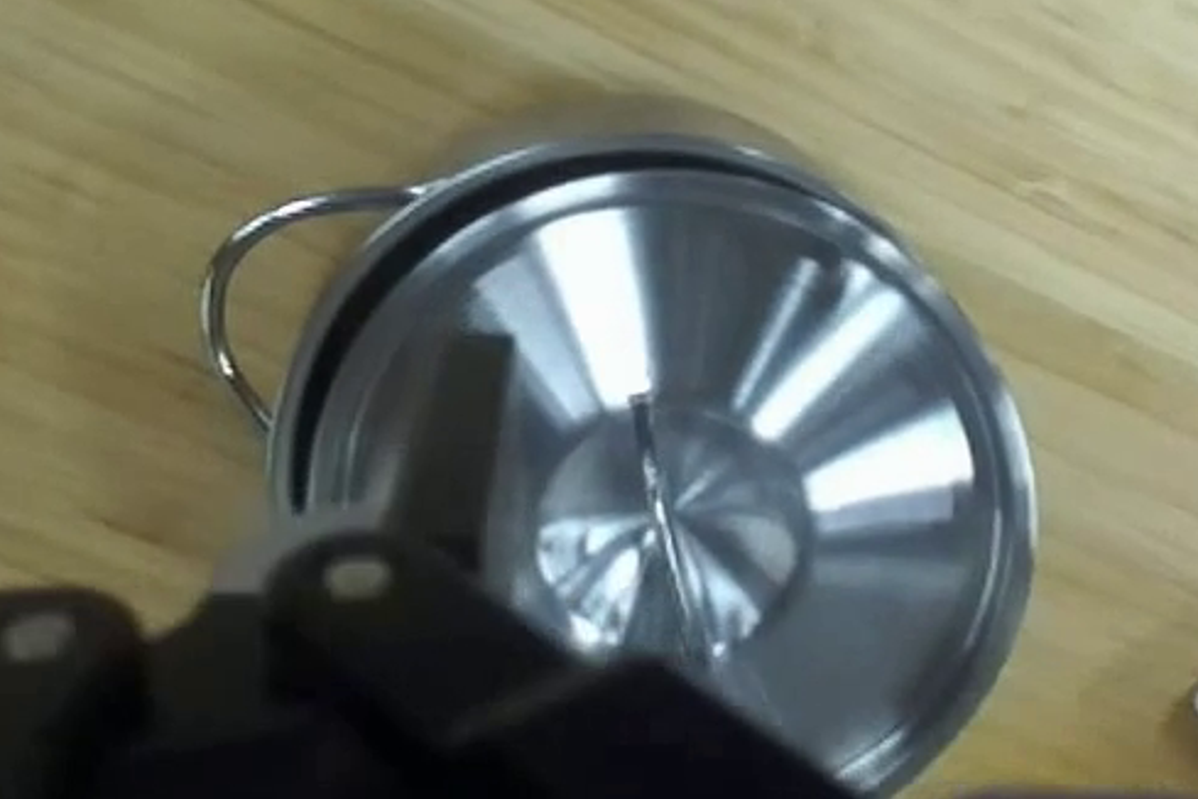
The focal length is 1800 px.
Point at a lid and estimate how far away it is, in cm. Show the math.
Pixel: (765, 466)
Edge pixels: (406, 270), (1028, 581)
Span in pixels = √((1028 − 406)² + (581 − 270)²) = 695 px
Actual span ≈ 12.6 cm
Distance from the camera = focal length × actual span ÷ span in pixels = 1800 × 12.6 ÷ 695 = 32.6 cm
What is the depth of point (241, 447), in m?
0.350
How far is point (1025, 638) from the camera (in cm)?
37.7
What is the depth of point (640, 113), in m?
0.333
